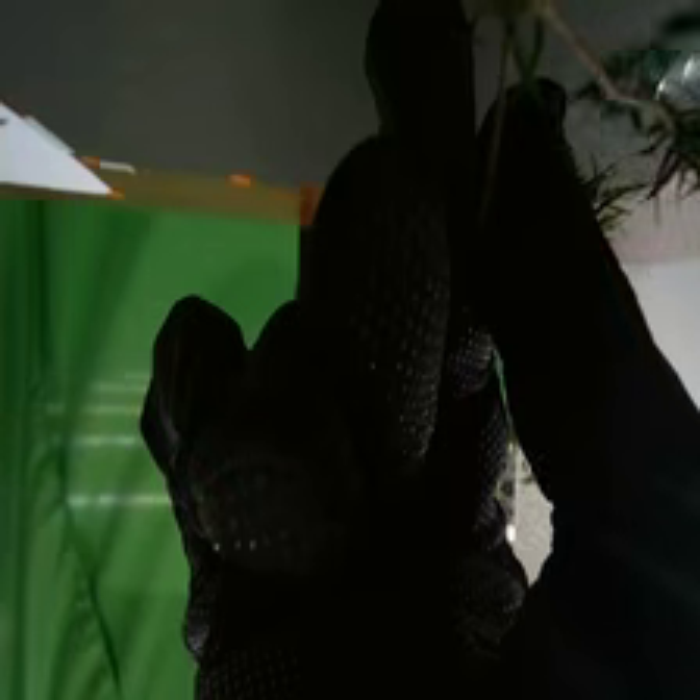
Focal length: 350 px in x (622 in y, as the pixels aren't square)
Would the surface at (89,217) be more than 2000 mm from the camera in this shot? no
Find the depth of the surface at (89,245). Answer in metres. 1.157
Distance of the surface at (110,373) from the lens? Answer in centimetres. 117.6
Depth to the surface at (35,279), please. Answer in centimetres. 112.2
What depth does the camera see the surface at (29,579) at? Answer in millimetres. 1117
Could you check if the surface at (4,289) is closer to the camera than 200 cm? yes
